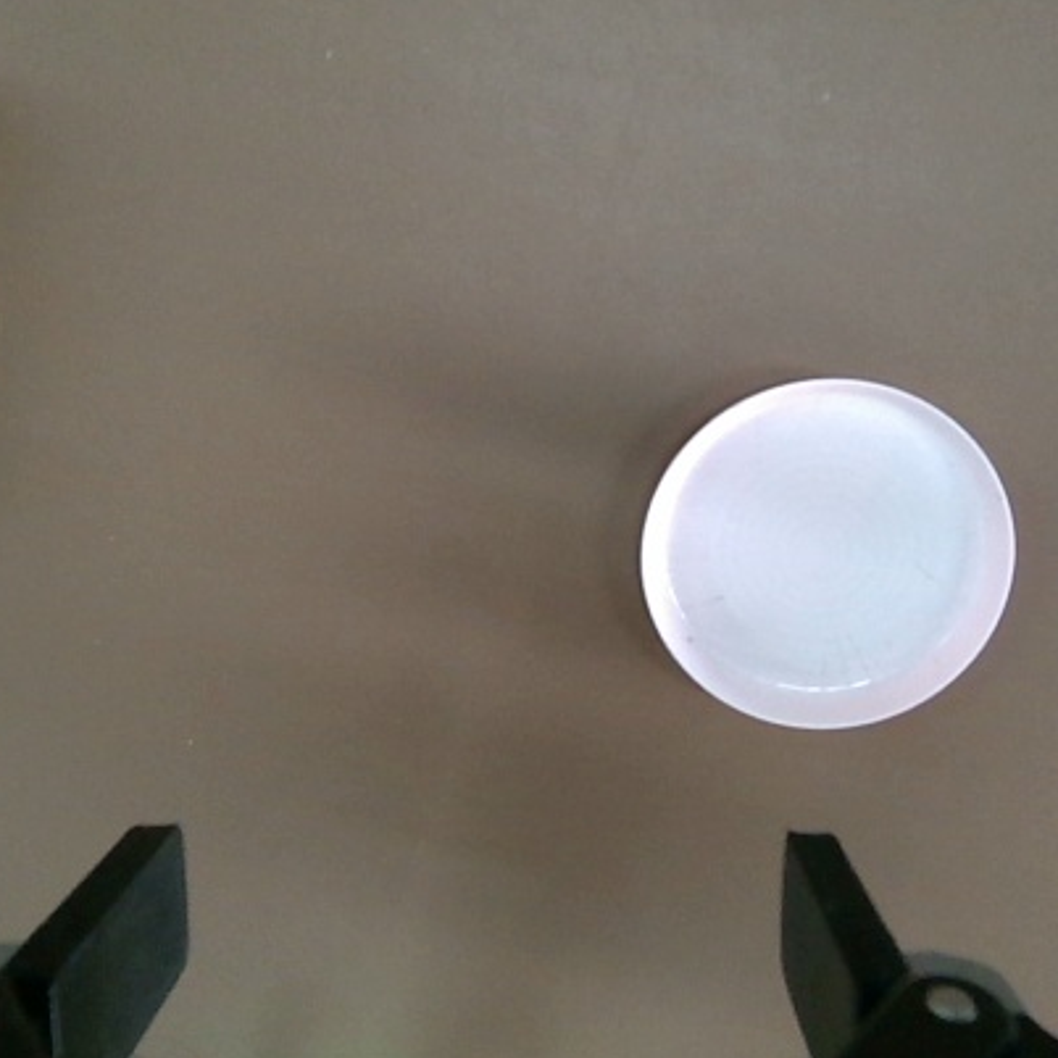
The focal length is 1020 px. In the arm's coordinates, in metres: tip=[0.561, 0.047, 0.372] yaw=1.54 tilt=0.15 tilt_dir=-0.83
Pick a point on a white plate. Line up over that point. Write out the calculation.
White plate: at (827, 532)
Going straight down, the gripper lands at: (609, 445)
Error right in the picture ~ 0.112 m
Error up in the picture ~ -0.044 m
Picture right, in the arm's axes = (cos(yaw), sin(yaw)) = (cos(1.54), sin(1.54)) = (0.031, 1.000)
Picture up, in the arm's axes = (-sin(yaw), cos(yaw)) = (-1.000, 0.031)
Move = error right * picture right + error up * picture up = 0.112 * (0.031, 1.000) + (-0.044) * (-1.000, 0.031) = (0.047, 0.111) m
Target = tip + move = (0.561, 0.047) + (0.047, 0.111) = (0.608, 0.158) m
Length of the move = sqrt(0.047**2 + 0.111**2) = 0.121 m
Already lined up (within 0.02 m)? 0.121 >= 0.02, so no
